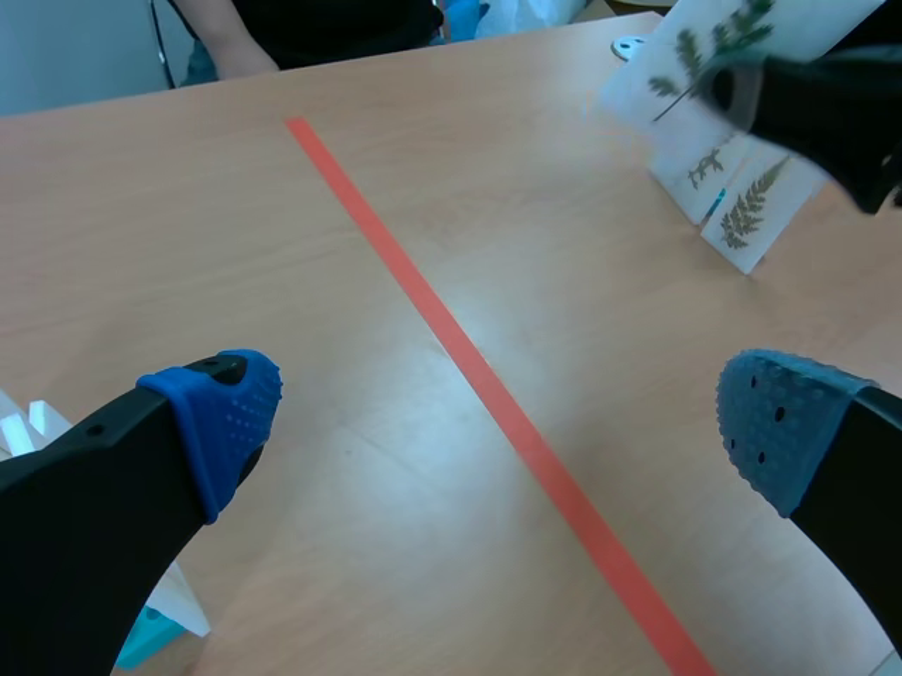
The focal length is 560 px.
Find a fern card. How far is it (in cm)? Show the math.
Location: (771, 186)
Edge pixels: (733, 180), (786, 225)
Span in pixels = √((786 − 733)² + (225 − 180)²) = 70 px
Actual span ≈ 5.6 cm
Depth = focal length × actual span ÷ span in pixels = 560 × 5.6 ÷ 70 = 44.8 cm
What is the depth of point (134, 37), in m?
0.836
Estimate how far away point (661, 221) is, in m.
0.481
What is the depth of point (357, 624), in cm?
27.4
